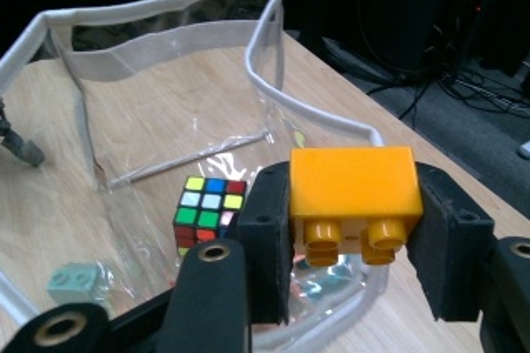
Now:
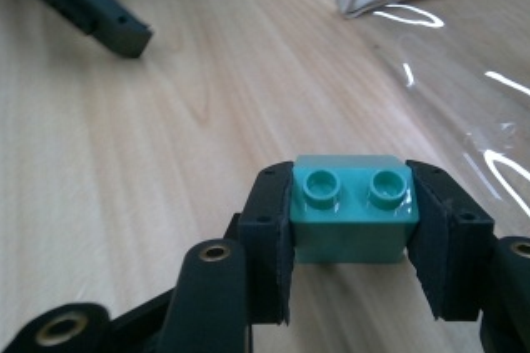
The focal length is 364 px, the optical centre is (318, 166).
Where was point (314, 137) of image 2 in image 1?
[64, 260]
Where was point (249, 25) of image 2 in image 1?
[45, 201]
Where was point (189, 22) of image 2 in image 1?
[10, 201]
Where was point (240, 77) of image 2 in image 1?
[34, 232]
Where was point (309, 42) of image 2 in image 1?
[75, 209]
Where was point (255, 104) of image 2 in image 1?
[39, 246]
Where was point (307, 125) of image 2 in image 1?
[62, 255]
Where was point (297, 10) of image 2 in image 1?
[74, 189]
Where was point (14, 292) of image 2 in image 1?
out of view
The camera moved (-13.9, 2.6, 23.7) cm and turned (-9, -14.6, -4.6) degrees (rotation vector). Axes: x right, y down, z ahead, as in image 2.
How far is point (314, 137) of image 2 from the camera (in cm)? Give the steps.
Same point in image 1: (64, 260)
Lens distortion: small
With the camera's turn undone = (64, 260) rotated by (9, 14.6, 4.6) degrees = (184, 179)
Shift in x = 184 − 314 = -130 px
Pixels from centre = 184 − 318 = -134 px
Depth = (focal length × move right − pixels from centre × move ahead) ÷ shift = (364 × (-13.9) − (-134) × 23.7) ÷ (-130) = (-5059.6 − (-3175.8)) ÷ (-130) = -1883.8 ÷ (-130) = 14.5 cm
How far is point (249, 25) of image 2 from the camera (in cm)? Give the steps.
Same point in image 1: (45, 201)
Lens distortion: small
With the camera's turn undone = (45, 201) rotated by (9, 14.6, 4.6) degrees = (169, 127)
Shift in y = 127 − 25 = 102 px
Pixels from centre = 127 − 166 = -39 px
Depth = (focal length × move down − pixels from centre × move ahead) ÷ shift = (364 × 2.6 − (-39) × 23.7) ÷ 102 = (946.4 − (-924.3)) ÷ 102 = 1870.7 ÷ 102 = 18.3 cm
